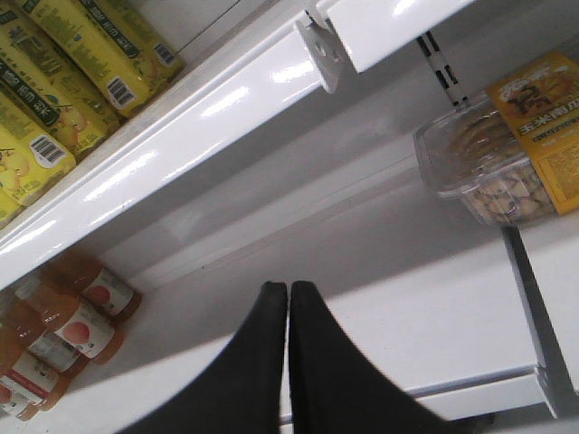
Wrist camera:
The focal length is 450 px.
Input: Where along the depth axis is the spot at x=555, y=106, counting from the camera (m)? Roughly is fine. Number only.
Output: 0.37
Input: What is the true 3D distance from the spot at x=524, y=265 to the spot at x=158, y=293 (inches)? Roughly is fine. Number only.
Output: 27
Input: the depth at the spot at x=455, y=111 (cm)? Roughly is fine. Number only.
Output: 49
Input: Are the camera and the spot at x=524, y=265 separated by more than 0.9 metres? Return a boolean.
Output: false
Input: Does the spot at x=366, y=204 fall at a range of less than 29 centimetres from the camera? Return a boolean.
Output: false
